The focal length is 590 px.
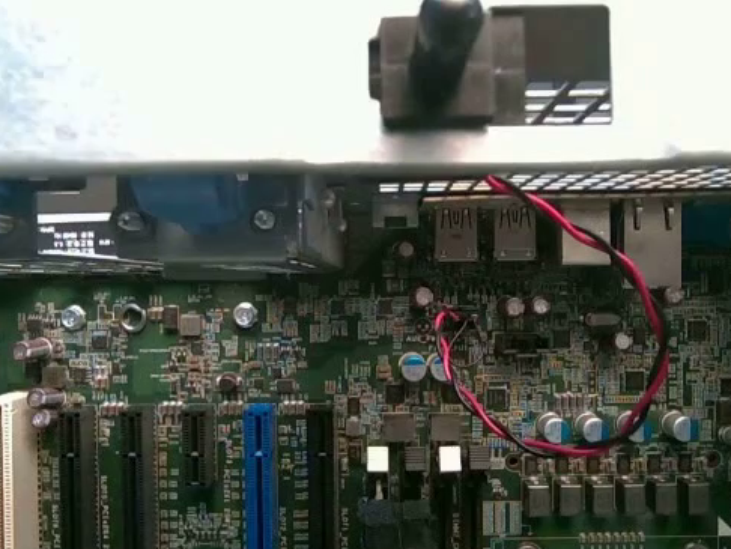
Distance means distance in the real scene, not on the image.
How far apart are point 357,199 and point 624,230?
77mm

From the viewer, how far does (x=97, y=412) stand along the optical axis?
0.660ft

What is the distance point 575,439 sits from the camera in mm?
197

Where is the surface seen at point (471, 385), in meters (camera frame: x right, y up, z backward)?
(0.036, -0.038, -0.199)

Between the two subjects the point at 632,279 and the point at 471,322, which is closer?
the point at 632,279

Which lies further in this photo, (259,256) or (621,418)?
(621,418)

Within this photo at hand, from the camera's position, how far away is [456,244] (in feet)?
0.60

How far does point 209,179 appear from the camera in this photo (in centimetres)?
7.8

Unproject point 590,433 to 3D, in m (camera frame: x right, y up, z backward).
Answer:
(0.073, -0.052, -0.189)

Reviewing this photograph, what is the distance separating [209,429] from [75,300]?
0.07 meters

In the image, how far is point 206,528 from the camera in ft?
0.66

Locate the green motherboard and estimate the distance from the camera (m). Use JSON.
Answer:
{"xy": [340, 357], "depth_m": 0.200}

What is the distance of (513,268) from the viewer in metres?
0.20

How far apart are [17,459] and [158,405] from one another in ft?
0.16

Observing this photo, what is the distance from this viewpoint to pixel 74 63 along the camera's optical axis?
4.9 cm

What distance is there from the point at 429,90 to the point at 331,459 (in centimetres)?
16.2

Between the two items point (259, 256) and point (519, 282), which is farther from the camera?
point (519, 282)

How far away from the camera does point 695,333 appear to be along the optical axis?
0.20 metres
